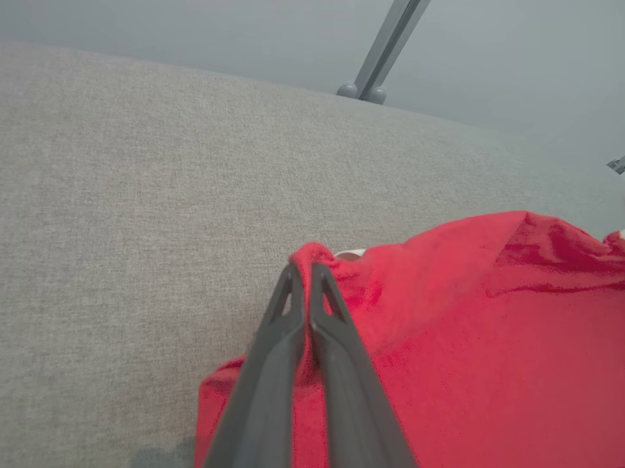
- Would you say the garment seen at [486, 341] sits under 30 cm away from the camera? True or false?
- true
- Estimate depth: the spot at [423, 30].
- 60.9 cm, roughly.
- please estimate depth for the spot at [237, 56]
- That's 56.1 cm.
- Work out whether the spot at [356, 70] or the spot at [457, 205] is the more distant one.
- The spot at [356, 70] lies farther out.
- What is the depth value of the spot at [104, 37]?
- Approximately 48.6 cm.
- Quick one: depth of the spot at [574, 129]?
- It's roughly 88.6 cm from the lens.
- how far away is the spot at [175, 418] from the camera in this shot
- Close to 12.7 cm.
